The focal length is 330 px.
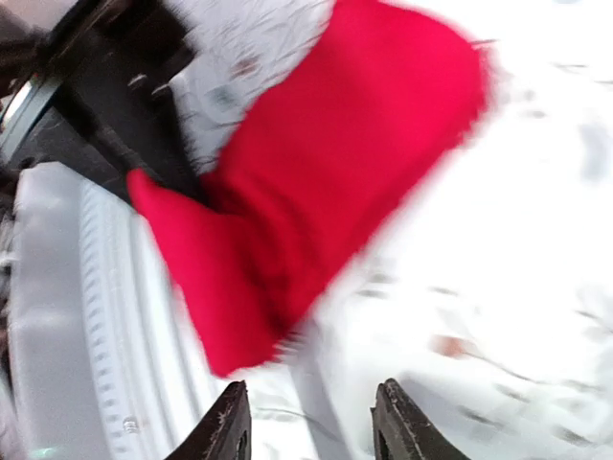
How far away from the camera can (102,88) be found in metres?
0.095

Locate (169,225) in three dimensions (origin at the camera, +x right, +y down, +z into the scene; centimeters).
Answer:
(-4.9, -0.1, 10.7)

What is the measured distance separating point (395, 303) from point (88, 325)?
231mm

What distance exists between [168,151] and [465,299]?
11.6 cm

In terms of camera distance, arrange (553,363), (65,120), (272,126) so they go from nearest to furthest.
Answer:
(553,363)
(65,120)
(272,126)

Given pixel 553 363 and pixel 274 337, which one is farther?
pixel 274 337

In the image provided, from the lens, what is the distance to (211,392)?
13.3 centimetres

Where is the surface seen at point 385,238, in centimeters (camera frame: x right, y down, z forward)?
(2.6, 0.3, 10.9)

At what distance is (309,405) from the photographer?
108 millimetres

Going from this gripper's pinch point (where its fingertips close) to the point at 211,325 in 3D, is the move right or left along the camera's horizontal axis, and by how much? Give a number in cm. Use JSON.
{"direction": "left", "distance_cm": 3.2}

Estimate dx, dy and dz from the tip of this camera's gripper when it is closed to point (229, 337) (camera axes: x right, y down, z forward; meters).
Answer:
(-0.026, -0.019, 0.001)

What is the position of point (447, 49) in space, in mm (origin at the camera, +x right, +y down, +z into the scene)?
(52, -66, 101)

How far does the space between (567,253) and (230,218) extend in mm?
116

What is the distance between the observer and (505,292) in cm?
8.5

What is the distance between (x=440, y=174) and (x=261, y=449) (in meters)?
0.128

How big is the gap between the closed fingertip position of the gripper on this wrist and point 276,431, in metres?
0.037

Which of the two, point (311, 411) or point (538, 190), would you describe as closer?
point (538, 190)

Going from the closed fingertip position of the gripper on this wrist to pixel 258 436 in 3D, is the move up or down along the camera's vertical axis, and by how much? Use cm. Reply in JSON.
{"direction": "down", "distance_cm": 3.4}

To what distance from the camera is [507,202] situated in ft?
0.294

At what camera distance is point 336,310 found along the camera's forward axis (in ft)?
0.368

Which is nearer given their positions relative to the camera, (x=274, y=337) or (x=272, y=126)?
(x=274, y=337)

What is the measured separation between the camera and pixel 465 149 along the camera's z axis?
0.328 feet

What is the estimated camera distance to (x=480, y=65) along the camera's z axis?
0.322ft

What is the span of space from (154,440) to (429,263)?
17.5 centimetres

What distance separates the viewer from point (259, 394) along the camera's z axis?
0.395 ft

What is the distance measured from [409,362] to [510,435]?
4.2 cm

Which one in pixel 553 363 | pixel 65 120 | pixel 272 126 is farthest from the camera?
pixel 272 126
